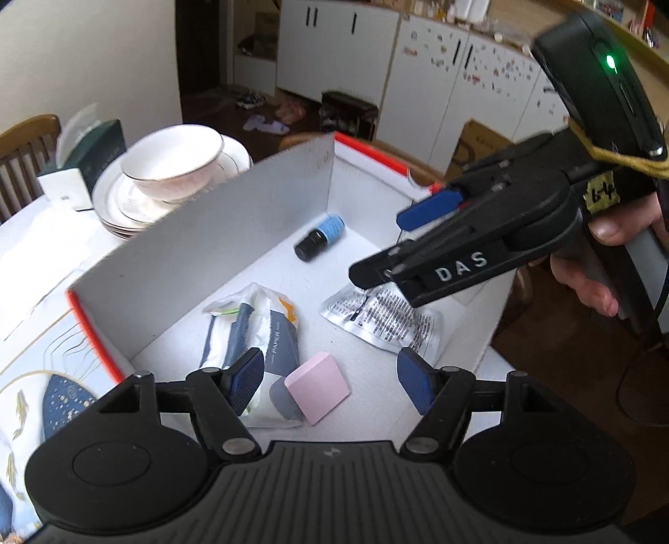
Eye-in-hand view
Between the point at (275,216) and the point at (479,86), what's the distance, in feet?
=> 5 ft
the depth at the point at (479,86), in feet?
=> 4 ft
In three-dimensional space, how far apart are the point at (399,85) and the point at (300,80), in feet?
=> 3 ft
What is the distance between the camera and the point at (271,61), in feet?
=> 7 ft
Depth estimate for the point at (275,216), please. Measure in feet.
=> 1 ft
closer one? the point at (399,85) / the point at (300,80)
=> the point at (399,85)
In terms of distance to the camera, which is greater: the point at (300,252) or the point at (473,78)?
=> the point at (473,78)
